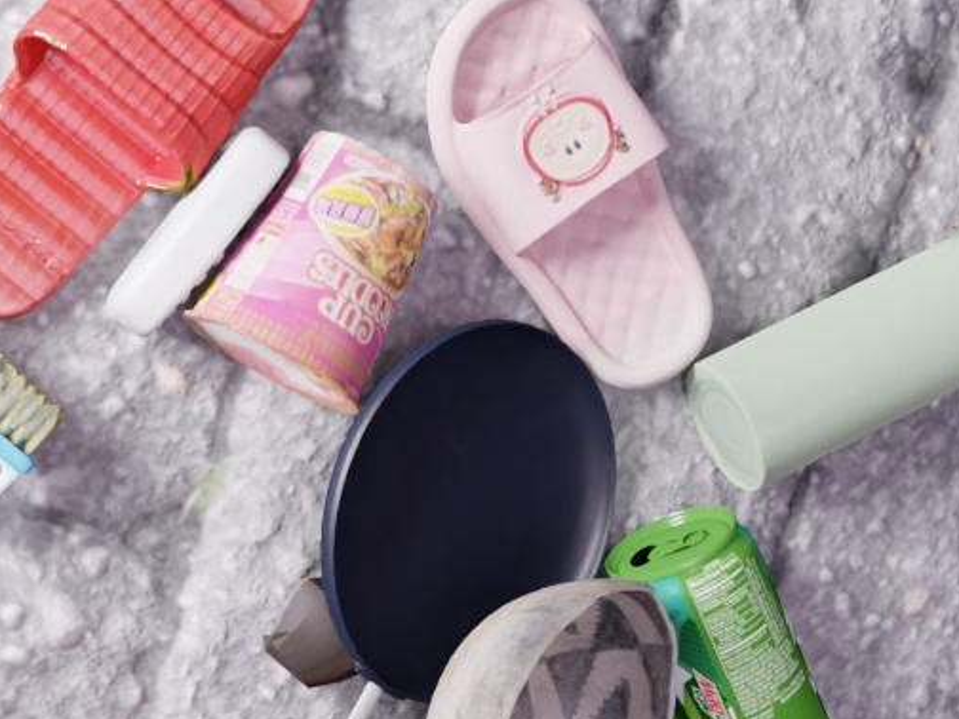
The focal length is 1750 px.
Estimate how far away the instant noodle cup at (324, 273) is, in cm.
84.2
